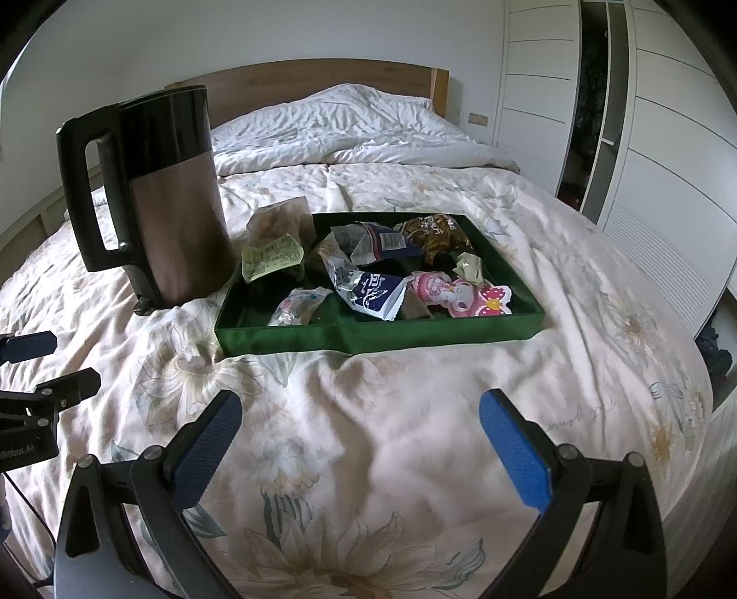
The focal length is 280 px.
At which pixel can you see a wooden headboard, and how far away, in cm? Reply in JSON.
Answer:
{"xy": [300, 83], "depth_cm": 126.9}

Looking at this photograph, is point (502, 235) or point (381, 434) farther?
point (502, 235)

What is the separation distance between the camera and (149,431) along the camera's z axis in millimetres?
157

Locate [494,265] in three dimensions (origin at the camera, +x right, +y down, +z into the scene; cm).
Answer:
(16.6, -5.3, 32.2)

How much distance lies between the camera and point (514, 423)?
0.078 metres

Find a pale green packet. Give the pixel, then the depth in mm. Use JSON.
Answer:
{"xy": [272, 256], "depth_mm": 281}

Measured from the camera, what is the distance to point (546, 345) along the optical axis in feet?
0.778

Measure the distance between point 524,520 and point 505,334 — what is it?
167mm

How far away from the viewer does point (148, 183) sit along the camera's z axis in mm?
188

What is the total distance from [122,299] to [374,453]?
1.114ft

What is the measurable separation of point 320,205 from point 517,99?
1926 mm

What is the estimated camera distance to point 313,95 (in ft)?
3.989

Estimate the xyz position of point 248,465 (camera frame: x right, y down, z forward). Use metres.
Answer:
(-0.071, 0.098, 0.150)

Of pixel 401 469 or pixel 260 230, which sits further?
pixel 260 230

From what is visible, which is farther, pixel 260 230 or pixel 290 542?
pixel 260 230

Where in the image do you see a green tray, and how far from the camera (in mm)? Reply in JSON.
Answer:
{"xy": [378, 334], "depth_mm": 224}

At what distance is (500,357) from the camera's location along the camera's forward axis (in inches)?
9.00

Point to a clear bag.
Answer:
(283,217)

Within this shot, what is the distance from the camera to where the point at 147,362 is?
0.196m

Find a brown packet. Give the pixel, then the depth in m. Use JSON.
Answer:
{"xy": [435, 233], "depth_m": 0.321}

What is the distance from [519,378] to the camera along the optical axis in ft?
0.702

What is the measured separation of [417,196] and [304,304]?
1.263 feet

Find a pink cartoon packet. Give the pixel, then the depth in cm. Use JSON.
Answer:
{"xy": [461, 293], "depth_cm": 28.1}
